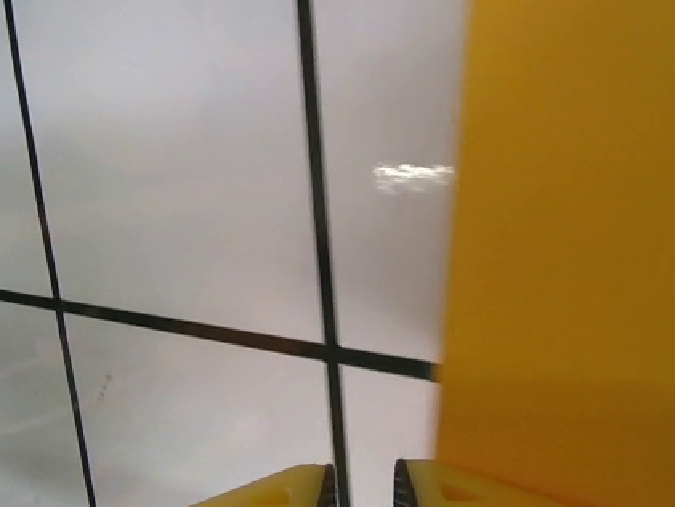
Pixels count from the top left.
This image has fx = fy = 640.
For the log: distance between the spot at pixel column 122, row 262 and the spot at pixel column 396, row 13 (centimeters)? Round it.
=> About 10 cm
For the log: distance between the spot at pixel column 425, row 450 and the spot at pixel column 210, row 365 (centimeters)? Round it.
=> About 6 cm
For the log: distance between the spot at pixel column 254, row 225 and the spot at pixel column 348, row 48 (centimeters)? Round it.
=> About 4 cm
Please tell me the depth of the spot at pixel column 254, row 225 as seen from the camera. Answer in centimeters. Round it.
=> About 14 cm
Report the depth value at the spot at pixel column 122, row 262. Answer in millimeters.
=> About 166 mm
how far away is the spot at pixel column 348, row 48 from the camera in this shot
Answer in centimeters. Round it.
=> About 11 cm
